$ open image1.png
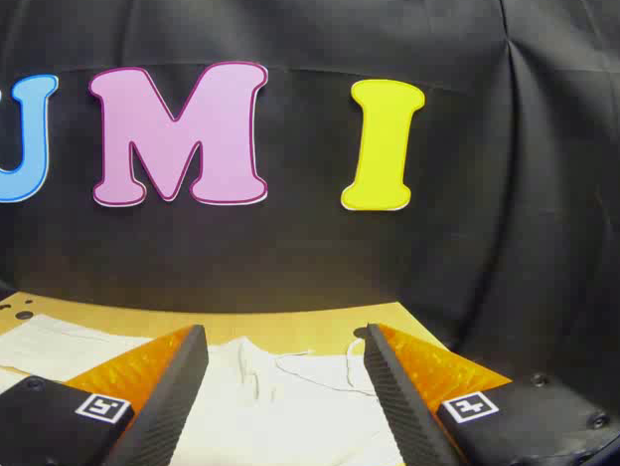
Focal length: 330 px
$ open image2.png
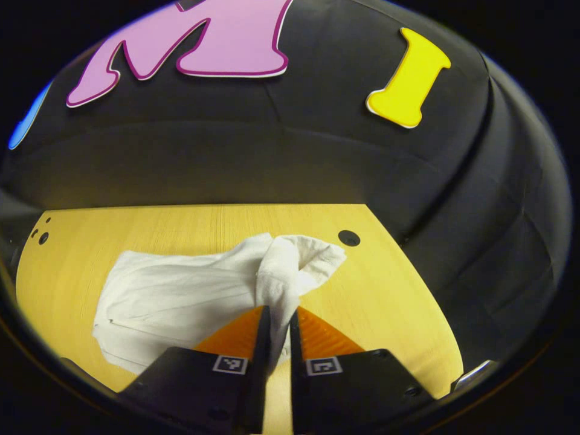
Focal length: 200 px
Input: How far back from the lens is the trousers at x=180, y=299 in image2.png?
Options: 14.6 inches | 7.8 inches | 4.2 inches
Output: 7.8 inches
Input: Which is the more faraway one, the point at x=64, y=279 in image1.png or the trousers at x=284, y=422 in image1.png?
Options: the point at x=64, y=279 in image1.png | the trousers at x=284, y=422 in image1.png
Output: the point at x=64, y=279 in image1.png
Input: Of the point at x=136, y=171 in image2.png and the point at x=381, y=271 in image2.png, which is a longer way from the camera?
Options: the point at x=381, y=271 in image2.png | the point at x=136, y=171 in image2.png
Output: the point at x=381, y=271 in image2.png
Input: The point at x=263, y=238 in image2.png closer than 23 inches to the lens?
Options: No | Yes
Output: Yes
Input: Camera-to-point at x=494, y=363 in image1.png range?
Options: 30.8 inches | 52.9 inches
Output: 30.8 inches
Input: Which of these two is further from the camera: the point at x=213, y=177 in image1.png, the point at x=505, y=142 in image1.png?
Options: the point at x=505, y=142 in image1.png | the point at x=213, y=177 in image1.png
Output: the point at x=505, y=142 in image1.png
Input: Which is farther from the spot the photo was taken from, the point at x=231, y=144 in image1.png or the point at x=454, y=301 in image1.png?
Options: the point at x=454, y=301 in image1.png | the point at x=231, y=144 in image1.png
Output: the point at x=454, y=301 in image1.png
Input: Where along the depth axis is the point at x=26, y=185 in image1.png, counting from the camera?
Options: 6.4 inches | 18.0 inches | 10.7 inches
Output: 18.0 inches
